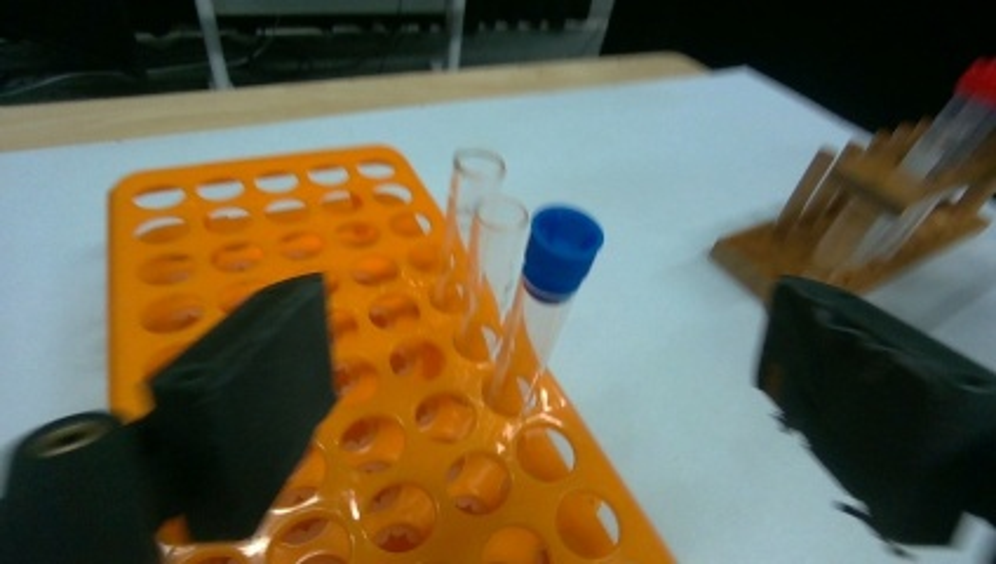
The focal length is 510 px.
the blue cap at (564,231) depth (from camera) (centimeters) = 11.4
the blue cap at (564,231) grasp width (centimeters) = 1.5
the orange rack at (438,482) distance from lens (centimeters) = 13.8
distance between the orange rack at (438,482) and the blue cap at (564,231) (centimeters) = 7.7
